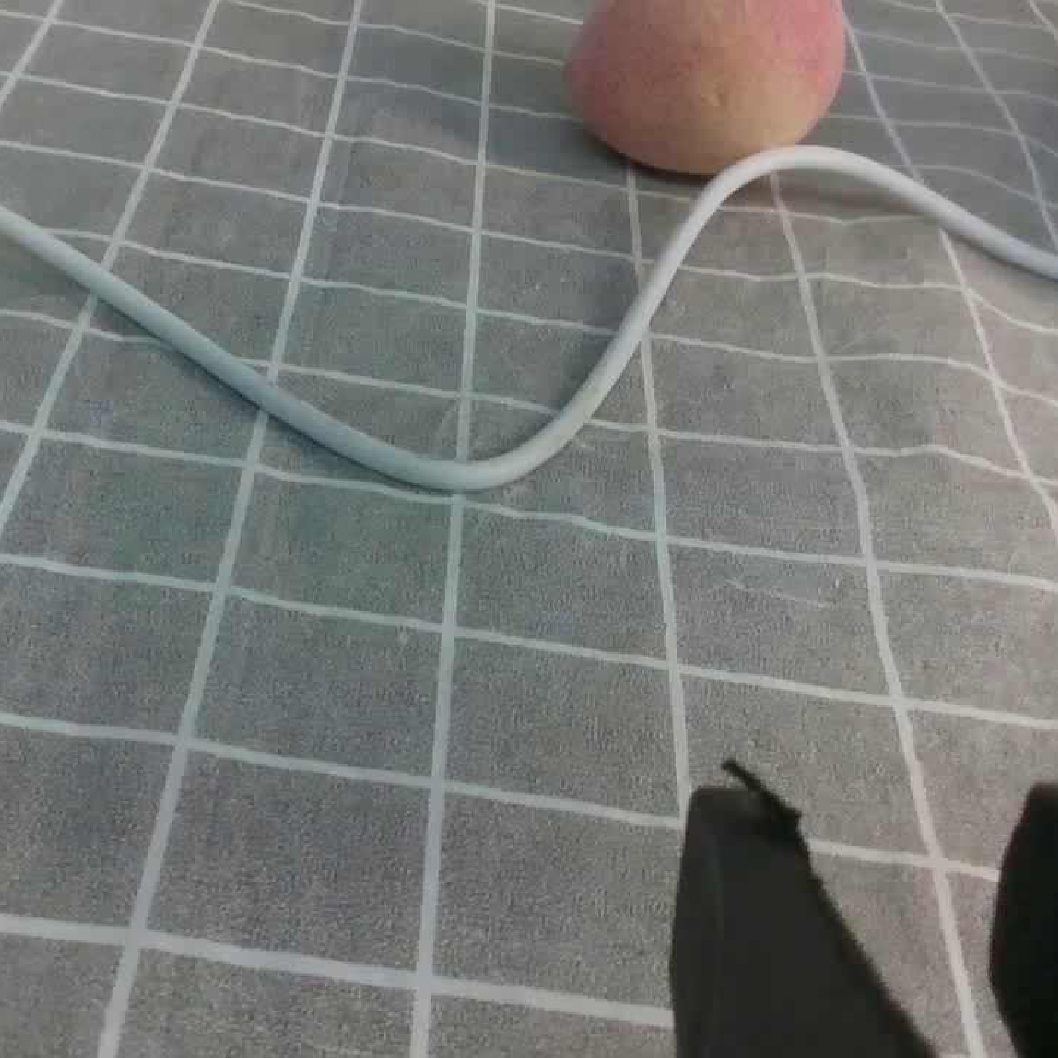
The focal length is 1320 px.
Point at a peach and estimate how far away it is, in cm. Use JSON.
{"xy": [701, 75], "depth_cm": 37.8}
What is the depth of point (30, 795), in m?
0.21
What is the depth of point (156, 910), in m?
0.20
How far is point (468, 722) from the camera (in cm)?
24.1
